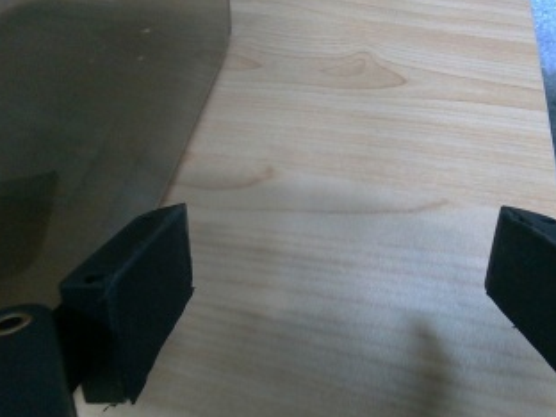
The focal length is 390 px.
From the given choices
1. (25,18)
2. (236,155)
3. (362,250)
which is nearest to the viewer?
(362,250)

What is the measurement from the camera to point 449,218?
0.134 meters

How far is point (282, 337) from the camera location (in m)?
0.116

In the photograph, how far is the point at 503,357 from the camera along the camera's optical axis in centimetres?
11.0

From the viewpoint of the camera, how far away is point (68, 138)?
162 mm

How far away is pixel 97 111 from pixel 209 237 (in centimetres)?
8.1

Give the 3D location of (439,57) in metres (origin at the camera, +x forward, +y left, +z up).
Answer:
(0.179, -0.076, 0.071)

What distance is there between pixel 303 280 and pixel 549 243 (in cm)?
7.2

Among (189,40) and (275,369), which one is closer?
(275,369)

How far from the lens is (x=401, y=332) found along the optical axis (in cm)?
11.5

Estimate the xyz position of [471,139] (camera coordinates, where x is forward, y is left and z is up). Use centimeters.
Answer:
(15.2, -7.8, 2.8)

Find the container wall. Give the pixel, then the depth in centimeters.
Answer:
(57, 130), 16.4 centimeters

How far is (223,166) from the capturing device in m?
0.151

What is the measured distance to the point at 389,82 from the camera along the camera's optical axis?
0.562 ft

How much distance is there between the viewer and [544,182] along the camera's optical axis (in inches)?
5.53

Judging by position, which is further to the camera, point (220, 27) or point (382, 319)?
point (220, 27)

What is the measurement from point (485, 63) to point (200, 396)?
18.2 centimetres

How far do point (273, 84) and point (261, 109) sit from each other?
0.053ft
